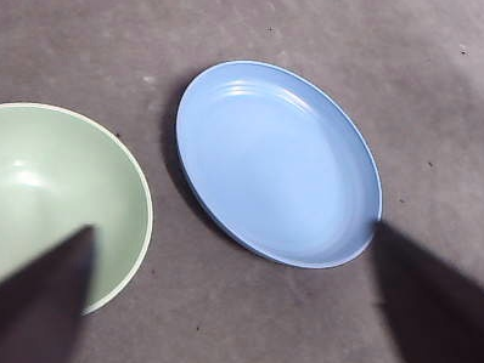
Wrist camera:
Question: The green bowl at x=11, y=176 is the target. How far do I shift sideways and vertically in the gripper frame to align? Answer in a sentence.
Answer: Move the gripper 145 millimeters to the left and 97 millimeters down.

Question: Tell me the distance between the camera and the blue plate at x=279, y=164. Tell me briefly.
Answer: Depth: 485 millimeters.

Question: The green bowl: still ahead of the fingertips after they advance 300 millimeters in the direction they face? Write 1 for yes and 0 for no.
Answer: 0

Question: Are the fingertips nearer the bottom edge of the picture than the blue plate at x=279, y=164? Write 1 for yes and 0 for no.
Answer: 1.

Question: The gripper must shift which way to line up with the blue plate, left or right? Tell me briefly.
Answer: Right, that's it.

